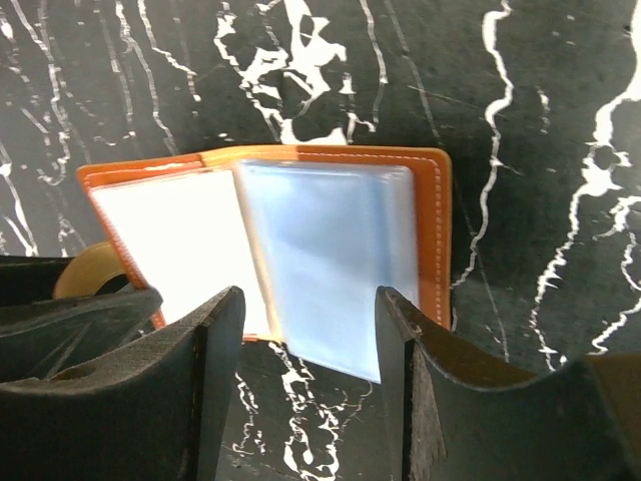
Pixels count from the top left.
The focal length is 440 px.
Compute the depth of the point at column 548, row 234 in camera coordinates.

13.9 centimetres

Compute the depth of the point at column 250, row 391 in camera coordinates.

27.0 centimetres

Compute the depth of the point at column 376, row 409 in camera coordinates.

22.3 centimetres

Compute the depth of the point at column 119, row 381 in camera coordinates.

6.7 centimetres

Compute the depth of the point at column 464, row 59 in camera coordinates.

12.6 centimetres

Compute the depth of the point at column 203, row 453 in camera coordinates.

9.7 centimetres

